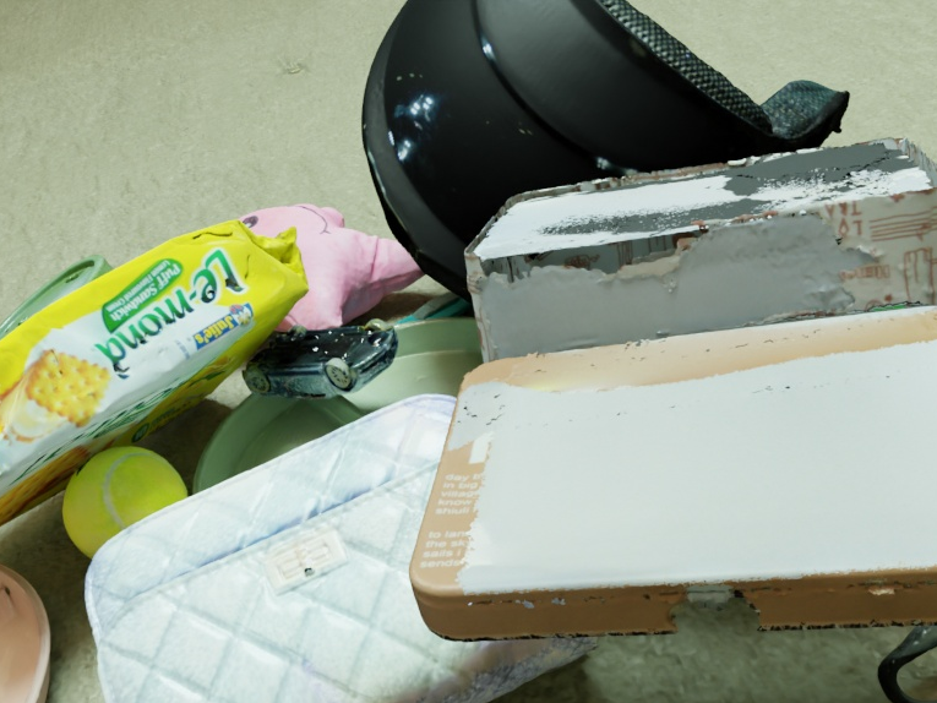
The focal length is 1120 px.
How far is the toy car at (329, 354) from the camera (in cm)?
64.2
